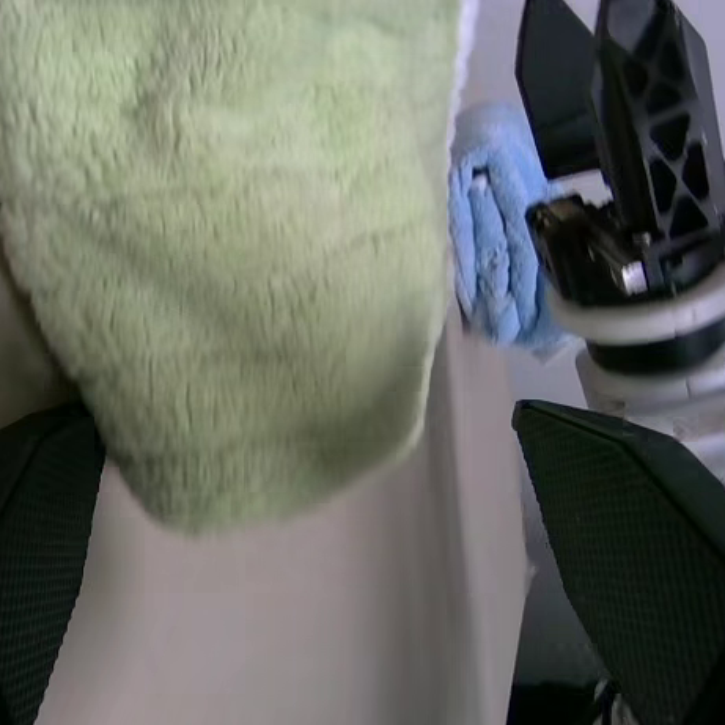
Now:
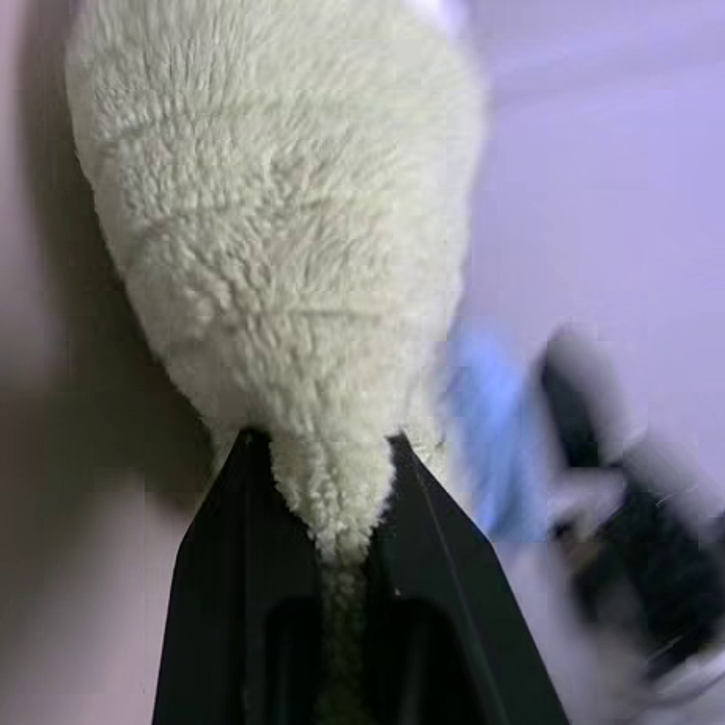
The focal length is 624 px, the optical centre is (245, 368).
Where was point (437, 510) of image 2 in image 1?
on the gripper
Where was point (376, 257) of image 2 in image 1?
moved
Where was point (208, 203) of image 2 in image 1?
moved
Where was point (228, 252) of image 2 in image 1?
moved
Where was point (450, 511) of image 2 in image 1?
on the gripper
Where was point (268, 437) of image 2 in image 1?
moved
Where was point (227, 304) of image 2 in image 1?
moved
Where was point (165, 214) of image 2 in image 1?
moved
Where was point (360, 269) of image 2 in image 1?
moved
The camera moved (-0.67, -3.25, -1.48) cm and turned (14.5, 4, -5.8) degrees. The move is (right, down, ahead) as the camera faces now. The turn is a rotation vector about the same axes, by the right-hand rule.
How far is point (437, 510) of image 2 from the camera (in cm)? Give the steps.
Same point in image 1: it moves with the camera, so can't triangulate
Depth by eye ≈ 6.8 cm
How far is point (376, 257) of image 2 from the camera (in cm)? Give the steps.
Same point in image 1: it moved, so can't triangulate
Depth by eye ≈ 7.2 cm
